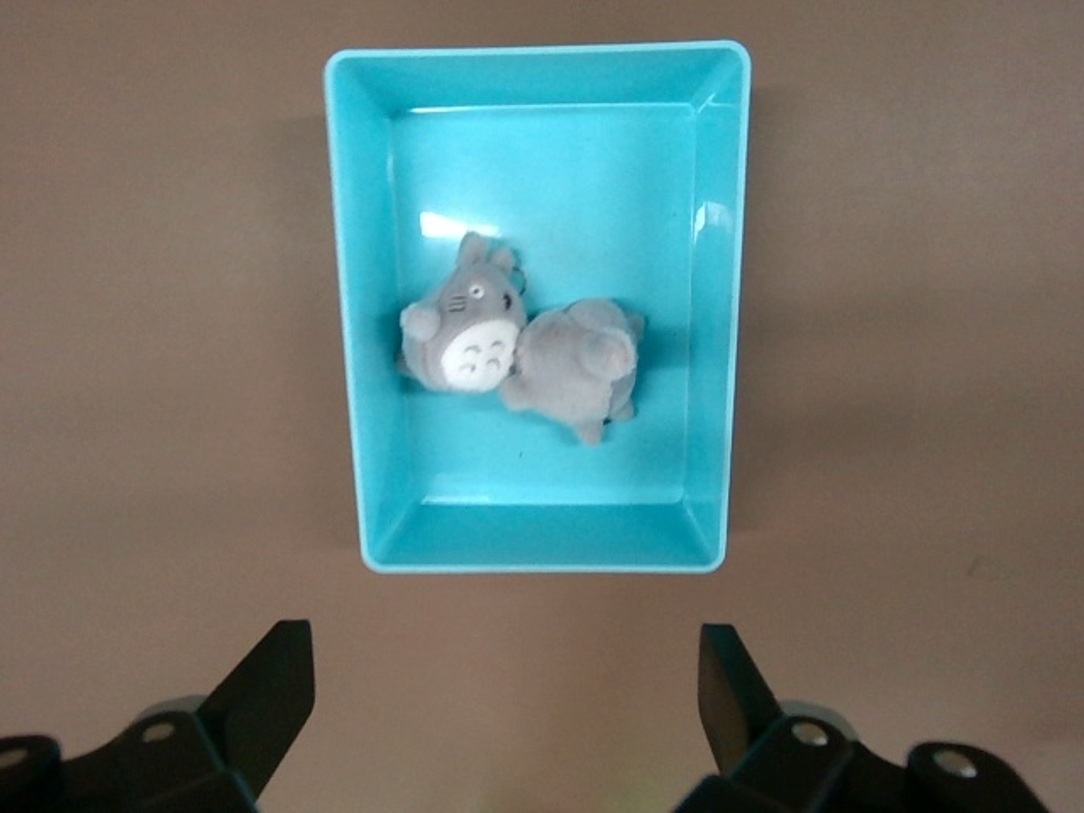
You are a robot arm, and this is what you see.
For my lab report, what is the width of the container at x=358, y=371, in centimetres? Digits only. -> 24.3
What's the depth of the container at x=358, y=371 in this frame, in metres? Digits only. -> 0.421
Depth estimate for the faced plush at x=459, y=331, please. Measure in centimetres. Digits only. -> 42.6
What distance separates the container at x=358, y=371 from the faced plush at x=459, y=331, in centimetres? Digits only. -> 7.0
